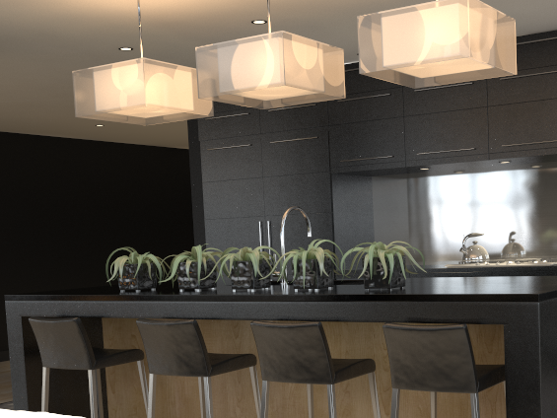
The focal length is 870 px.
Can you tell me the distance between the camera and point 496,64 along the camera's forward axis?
3.93 m

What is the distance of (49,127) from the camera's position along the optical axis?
1074 centimetres

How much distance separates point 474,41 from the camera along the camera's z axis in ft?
12.3

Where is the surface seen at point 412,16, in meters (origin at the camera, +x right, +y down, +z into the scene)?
(0.58, -0.83, 3.85)

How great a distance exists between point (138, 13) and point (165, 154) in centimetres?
803

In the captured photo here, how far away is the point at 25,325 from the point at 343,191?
3.37 m

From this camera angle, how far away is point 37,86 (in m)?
8.04

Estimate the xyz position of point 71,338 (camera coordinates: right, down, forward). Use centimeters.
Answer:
(-107, 68, 458)

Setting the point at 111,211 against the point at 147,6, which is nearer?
the point at 147,6

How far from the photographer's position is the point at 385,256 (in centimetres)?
387

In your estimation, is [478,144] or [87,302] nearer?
[87,302]

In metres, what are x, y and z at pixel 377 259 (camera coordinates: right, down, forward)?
(0.44, 0.23, 3.88)

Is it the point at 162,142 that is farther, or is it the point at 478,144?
the point at 162,142

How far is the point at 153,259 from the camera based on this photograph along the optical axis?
478 centimetres

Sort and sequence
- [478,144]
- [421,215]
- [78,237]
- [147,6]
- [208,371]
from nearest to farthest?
1. [208,371]
2. [147,6]
3. [478,144]
4. [421,215]
5. [78,237]

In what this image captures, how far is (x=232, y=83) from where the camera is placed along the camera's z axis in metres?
4.44

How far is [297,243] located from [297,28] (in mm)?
2155

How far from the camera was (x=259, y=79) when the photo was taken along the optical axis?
4.34m

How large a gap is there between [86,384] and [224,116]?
3.44m

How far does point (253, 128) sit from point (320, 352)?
444 cm

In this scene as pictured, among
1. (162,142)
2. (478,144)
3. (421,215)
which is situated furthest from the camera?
(162,142)

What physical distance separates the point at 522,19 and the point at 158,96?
8.70ft

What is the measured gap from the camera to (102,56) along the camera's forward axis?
6.89 meters
